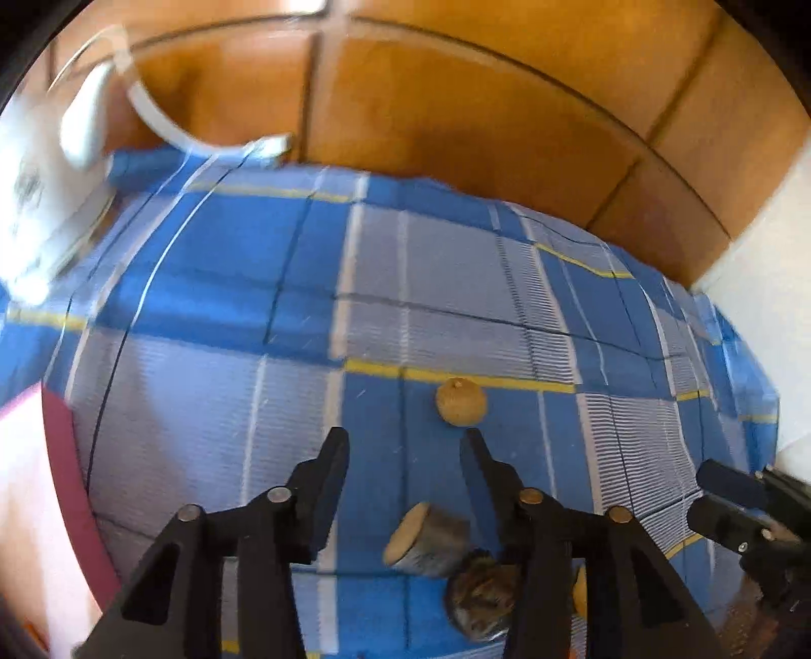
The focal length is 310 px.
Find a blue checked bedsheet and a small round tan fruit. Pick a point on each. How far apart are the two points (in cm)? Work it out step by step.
Blue checked bedsheet: pixel (246, 312), depth ≈ 16.6 cm
Small round tan fruit: pixel (460, 399), depth ≈ 16.1 cm
Offset across the image ≈ 13.1 cm
Depth offset = 16.6 - 16.1 = 0.5 cm
Straight-line distance = √(offset across the image² + depth offset²) = √(13.1² + 0.5²) = 13.1 cm
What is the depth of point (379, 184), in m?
0.27
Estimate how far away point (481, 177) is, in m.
0.31
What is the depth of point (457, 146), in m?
0.28
